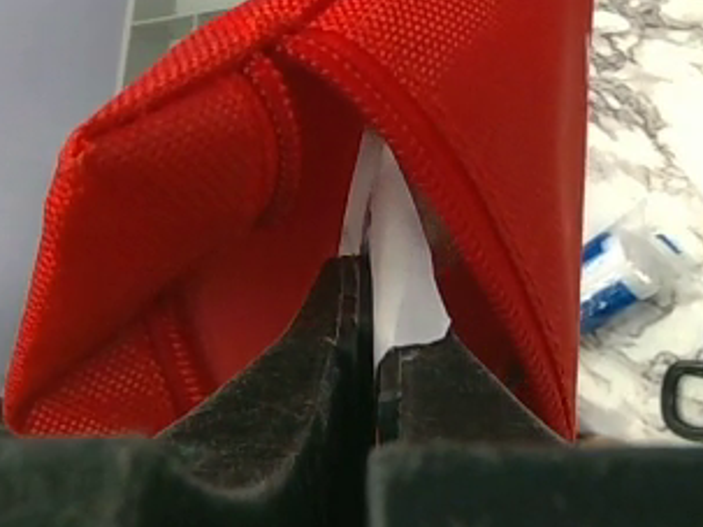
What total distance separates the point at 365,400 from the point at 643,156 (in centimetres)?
34.1

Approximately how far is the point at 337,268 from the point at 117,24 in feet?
1.83

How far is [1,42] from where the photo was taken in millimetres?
594

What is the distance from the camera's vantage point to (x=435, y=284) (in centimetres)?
12.7

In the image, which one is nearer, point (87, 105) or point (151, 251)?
point (151, 251)

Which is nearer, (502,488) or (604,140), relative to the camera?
(502,488)

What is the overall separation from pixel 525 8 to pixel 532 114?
0.052 ft

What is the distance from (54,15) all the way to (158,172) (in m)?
0.55

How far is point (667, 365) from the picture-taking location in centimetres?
38.7

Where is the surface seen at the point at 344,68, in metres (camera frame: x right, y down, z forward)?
(-0.001, -0.024, 0.112)

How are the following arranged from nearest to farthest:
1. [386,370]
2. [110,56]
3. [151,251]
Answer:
[386,370] → [151,251] → [110,56]

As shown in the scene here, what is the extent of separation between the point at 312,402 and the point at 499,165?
5.3 centimetres

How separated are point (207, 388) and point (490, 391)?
0.07m

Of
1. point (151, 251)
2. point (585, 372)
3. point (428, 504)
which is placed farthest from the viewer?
point (585, 372)

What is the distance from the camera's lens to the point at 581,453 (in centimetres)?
3.3

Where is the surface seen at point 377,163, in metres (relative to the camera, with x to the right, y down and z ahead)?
(0.004, -0.015, 0.131)

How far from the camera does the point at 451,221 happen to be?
122mm

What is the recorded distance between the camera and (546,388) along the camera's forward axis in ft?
0.46

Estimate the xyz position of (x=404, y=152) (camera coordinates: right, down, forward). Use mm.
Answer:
(7, -14, 116)

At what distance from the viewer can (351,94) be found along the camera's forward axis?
0.11 meters

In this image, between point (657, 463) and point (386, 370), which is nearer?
point (657, 463)

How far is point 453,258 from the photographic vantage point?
0.414 feet

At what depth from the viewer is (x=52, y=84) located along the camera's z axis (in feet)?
2.07
